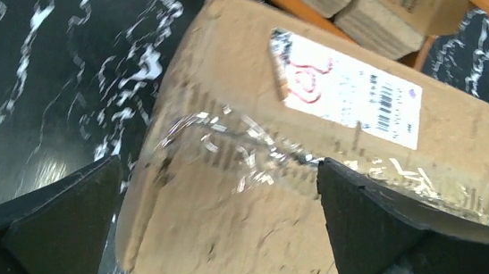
### If the gripper moved sideways into the red printed logo, which side of the gripper, right or left, would trail behind the contact, as the camera sees it?
left

### If grasping right here misses the red printed logo, should the retry be further to the left or right in the camera view?
right

